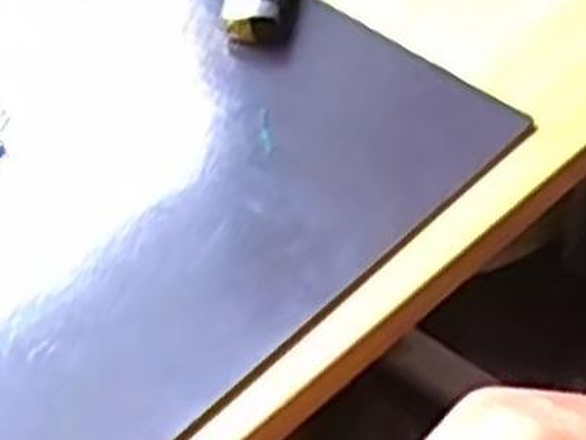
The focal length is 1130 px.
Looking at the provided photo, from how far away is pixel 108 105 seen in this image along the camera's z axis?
36.4cm

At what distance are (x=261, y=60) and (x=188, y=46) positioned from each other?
0.027 m

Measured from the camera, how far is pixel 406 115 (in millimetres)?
350

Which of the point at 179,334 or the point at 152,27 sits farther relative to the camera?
the point at 152,27

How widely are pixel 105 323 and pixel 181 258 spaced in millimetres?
29

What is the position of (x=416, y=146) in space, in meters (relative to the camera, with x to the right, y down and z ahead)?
(0.037, -0.022, 0.341)

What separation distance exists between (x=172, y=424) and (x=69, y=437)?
2.6 centimetres

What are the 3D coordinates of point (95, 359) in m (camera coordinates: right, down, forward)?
(-0.052, 0.037, 0.297)

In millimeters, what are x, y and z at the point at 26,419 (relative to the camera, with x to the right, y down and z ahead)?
(-68, 51, 286)

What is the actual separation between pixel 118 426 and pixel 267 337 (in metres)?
0.045

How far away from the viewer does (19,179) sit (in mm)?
350

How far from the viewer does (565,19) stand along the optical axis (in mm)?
394

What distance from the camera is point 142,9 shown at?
1.280 feet

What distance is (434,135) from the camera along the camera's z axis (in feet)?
1.132

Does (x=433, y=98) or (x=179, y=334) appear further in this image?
(x=433, y=98)

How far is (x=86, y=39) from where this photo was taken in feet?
1.256

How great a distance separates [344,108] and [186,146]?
0.165 feet

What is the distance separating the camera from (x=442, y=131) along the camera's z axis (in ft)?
1.136

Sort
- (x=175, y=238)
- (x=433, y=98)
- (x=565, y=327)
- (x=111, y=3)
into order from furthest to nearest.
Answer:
(x=565, y=327) > (x=111, y=3) > (x=433, y=98) > (x=175, y=238)

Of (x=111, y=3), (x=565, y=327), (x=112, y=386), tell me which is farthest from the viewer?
(x=565, y=327)

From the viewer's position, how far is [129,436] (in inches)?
11.06

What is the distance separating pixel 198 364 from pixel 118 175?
0.081 m
